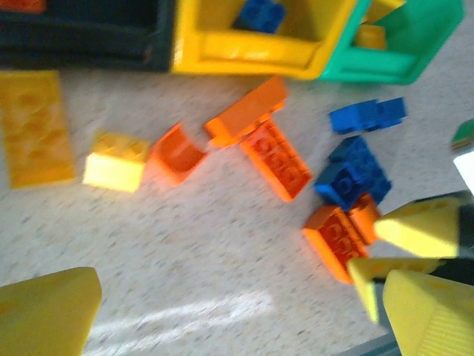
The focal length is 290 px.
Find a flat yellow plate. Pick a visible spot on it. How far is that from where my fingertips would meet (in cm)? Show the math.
Where the fingertips would meet: at (240, 283), depth ≈ 9.3 cm
Flat yellow plate: at (37, 126), depth ≈ 16.2 cm
Ahead = object depth − fingertip depth = 16.2 − 9.3 = 6.9 cm
Right of the fingertips ≈ -11.5 cm
Down from the fingertips ≈ -6.3 cm
Distance = √(ahead² + right² + down²) = √(6.9² + (-11.5)² + (-6.3)²) = 14.8 cm
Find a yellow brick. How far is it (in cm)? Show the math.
Location: (115, 162)
Opposite edges: (87, 155), (143, 168)
Apparent size = √((143 − 87)² + (168 − 155)²) = 57 px
Real size ≈ 3.2 cm
Depth = focal length × real size ÷ apparent size = 290 × 3.2 ÷ 57 = 16.3 cm
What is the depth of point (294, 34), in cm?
24.1
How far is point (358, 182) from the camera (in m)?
0.26
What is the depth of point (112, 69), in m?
0.18
